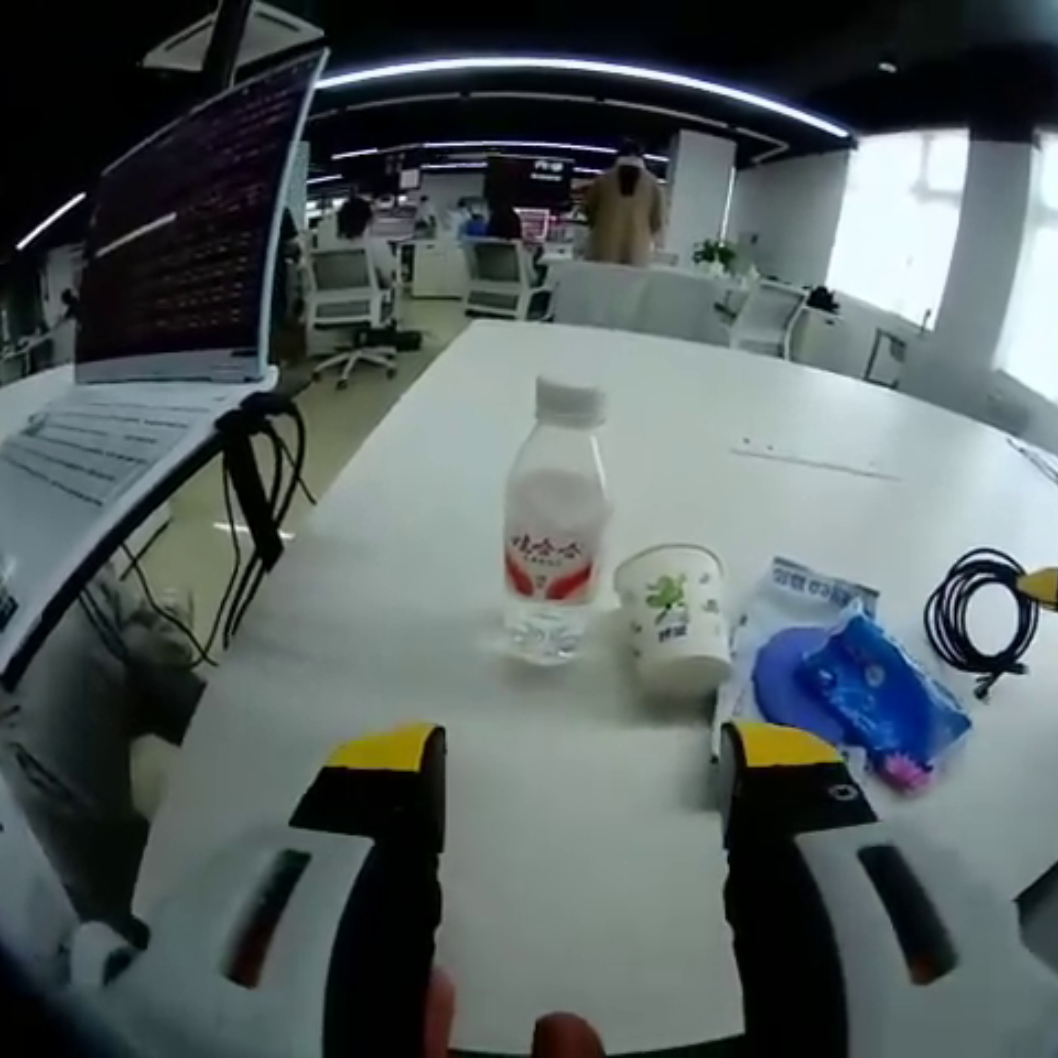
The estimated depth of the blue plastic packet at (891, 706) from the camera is 24.4 cm.
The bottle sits 20.9 cm from the camera.
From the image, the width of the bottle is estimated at 4.8 cm.
